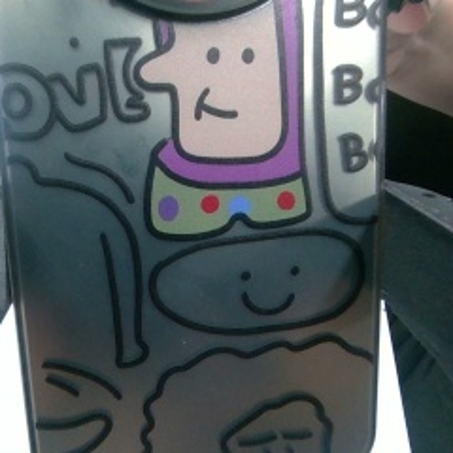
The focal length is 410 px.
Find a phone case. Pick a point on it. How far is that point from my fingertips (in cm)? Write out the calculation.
Where the fingertips would meet: at (193, 208), depth ≈ 10.8 cm
Phone case: at (187, 110), depth ≈ 7.6 cm
Ahead = object depth - fingertip depth = 7.6 - 10.8 = -3.2 cm
Right of the fingertips ≈ -0.2 cm
Down from the fingertips ≈ -1.7 cm
Straight-line distance = sqrt(ahead^2 + right^2 + down^2) = sqrt((-3.2)^2 + (-0.2)^2 + (-1.7)^2) = 3.6 cm
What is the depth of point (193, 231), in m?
0.079
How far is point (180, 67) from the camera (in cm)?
7.4
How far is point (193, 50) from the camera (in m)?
0.074
